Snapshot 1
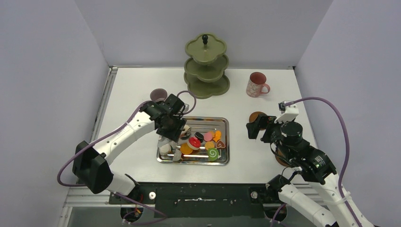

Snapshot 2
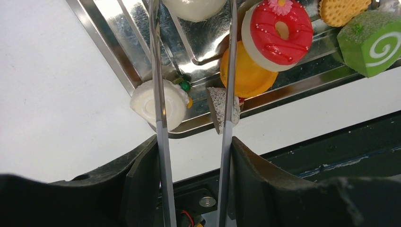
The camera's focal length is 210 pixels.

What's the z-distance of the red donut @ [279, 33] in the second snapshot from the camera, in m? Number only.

0.193

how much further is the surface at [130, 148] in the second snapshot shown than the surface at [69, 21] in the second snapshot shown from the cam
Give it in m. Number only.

0.097

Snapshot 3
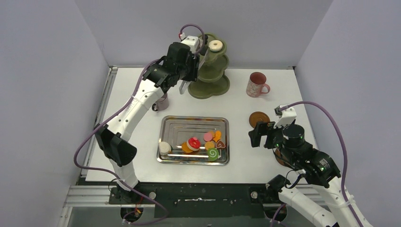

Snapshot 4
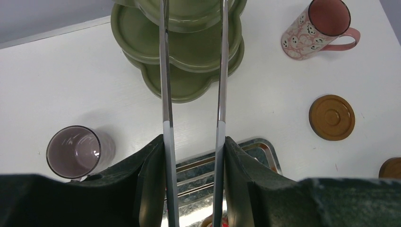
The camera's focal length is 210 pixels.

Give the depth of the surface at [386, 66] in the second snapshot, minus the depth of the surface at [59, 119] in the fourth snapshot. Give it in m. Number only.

-0.220

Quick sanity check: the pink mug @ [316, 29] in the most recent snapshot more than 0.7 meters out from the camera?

no

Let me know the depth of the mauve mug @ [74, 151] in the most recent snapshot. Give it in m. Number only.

0.414

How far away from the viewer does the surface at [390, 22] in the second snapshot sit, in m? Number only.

0.180

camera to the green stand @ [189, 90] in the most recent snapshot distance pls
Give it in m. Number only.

0.457

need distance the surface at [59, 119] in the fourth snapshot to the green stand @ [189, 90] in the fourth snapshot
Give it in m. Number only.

0.284

